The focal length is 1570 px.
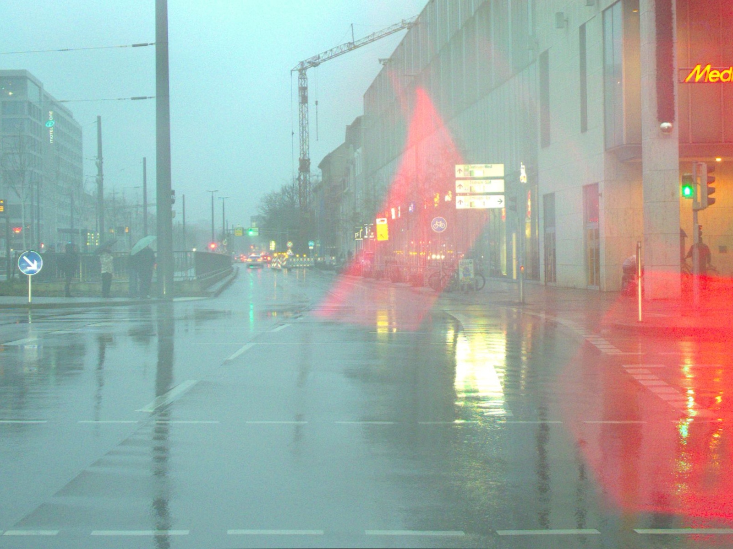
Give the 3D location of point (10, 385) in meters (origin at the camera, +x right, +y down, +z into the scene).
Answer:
(-8.89, 2.77, 39.08)

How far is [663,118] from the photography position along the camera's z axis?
4514cm

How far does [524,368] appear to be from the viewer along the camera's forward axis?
56.8 m

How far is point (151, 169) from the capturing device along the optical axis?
39.8 meters

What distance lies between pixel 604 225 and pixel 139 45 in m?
17.5

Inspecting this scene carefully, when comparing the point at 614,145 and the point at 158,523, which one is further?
the point at 614,145

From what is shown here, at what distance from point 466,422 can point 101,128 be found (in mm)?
22084

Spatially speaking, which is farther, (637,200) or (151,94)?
(637,200)

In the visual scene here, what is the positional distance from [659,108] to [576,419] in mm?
14808

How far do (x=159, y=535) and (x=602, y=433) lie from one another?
49.1 m

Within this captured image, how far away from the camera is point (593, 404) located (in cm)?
5628

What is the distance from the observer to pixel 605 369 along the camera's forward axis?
56270 mm

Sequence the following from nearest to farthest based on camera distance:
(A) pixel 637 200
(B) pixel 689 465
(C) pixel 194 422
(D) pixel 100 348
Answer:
(C) pixel 194 422, (D) pixel 100 348, (B) pixel 689 465, (A) pixel 637 200

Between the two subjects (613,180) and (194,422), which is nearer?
(194,422)

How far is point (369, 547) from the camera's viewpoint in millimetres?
7709

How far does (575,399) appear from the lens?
56.6m

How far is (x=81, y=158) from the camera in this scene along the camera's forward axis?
129 ft

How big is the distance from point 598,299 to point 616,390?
20.3 ft

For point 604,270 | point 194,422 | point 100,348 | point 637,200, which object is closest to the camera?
point 194,422

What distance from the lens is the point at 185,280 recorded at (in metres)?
45.5

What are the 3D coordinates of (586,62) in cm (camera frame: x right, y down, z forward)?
(780, -750, 5586)

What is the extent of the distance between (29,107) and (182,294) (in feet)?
28.5

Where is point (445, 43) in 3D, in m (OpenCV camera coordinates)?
(2.86, -8.27, 56.41)
